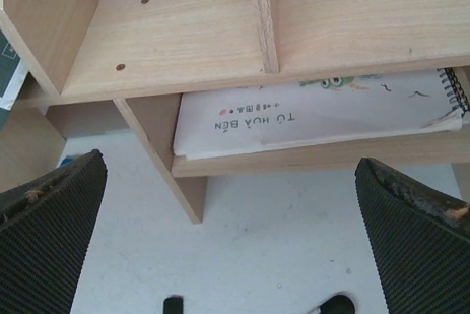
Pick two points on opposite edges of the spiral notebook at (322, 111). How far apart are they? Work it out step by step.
Real size ≈ 29.0 cm
Endpoints: (176, 128), (465, 95)
Size in the image = sqrt((465 - 176)^2 + (128 - 95)^2) = 291 px
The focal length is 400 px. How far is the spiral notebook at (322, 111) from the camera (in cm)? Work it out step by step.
Depth = focal length * real size / size in the image = 400 * 29.0 / 291 = 39.9 cm
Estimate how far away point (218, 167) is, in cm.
41.1
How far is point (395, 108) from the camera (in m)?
0.387
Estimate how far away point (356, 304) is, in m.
0.413
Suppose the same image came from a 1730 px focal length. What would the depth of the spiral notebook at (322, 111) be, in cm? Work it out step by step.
Depth = focal length * real size / size in the image = 1730 * 29.0 / 291 = 172.4 cm
